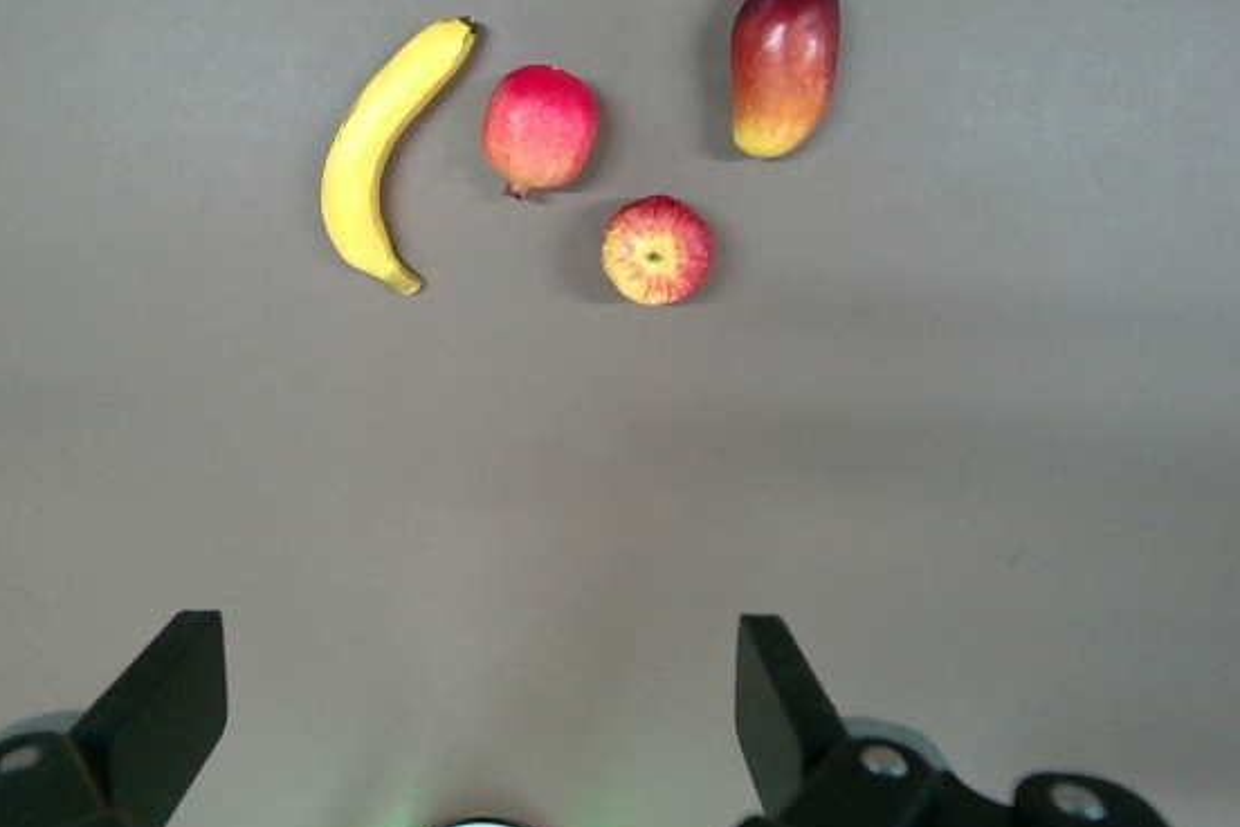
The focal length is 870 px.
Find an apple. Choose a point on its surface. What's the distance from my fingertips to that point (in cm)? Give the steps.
Where the fingertips would meet: at (480, 660), depth ≈ 16.4 cm
Apple: at (654, 237), depth ≈ 55.5 cm
Ahead = object depth - fingertip depth = 55.5 - 16.4 = 39.1 cm
Right of the fingertips ≈ 8.6 cm
Down from the fingertips ≈ -12.2 cm
Total distance = √(ahead² + right² + down²) = √(39.1² + 8.6² + (-12.2)²) = 41.9 cm
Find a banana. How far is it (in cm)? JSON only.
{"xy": [425, 64], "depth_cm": 57.1}
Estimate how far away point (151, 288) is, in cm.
64.9
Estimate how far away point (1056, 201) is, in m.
0.593
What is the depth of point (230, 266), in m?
0.643
